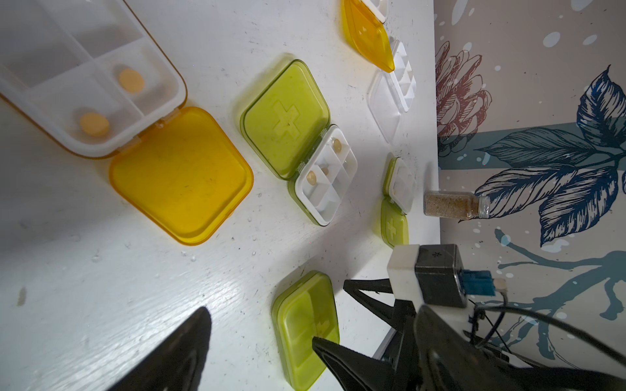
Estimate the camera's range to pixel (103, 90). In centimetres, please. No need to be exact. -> Depth: 11 centimetres.
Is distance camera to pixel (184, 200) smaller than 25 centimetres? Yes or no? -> yes
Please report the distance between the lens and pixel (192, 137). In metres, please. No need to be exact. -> 0.15 metres or so.
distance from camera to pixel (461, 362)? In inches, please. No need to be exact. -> Approximately 3 inches.
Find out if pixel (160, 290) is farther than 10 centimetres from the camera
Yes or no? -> yes
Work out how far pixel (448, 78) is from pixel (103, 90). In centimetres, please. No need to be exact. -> Roughly 68 centimetres.
